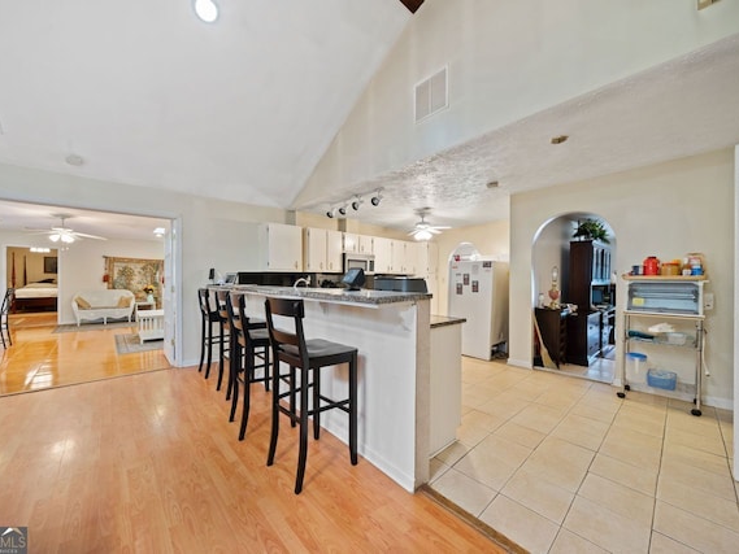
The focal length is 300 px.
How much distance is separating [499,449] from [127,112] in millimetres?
4391

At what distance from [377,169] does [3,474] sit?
365cm

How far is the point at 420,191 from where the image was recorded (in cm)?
392

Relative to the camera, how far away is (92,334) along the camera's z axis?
19.9 feet

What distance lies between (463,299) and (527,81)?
10.3ft

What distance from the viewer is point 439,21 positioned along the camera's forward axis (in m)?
2.68

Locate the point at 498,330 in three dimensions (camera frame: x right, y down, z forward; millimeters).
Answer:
(1970, 818, 4688)

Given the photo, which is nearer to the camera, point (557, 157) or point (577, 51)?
point (577, 51)

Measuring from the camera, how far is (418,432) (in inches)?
68.9

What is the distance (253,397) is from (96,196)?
9.71 ft

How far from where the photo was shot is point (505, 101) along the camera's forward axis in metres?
2.27

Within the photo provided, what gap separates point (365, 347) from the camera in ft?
6.70

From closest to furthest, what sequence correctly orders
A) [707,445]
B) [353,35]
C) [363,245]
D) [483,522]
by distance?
[483,522] → [707,445] → [353,35] → [363,245]

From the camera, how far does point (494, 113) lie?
2.33 metres

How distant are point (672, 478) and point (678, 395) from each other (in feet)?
5.93

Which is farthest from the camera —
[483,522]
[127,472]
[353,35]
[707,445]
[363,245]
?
[363,245]

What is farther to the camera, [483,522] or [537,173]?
[537,173]

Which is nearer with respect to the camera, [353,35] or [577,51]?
[577,51]

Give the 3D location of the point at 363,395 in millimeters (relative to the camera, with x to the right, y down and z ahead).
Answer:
(-49, 809, 2057)

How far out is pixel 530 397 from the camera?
3107mm

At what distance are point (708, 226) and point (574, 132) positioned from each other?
181cm

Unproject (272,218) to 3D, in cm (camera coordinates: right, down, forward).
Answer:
(-158, -94, 478)

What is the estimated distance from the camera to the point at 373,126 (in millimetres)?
3334
